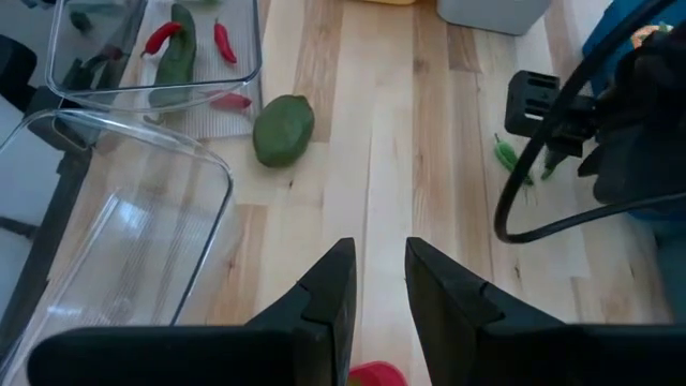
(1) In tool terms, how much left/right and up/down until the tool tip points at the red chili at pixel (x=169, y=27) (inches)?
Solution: 7.7 in to the left, then 3.7 in up
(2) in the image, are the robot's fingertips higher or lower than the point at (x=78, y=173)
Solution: lower
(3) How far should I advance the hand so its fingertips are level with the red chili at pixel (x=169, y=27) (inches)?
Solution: 11.7 in
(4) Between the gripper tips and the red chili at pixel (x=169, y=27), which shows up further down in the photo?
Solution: the gripper tips
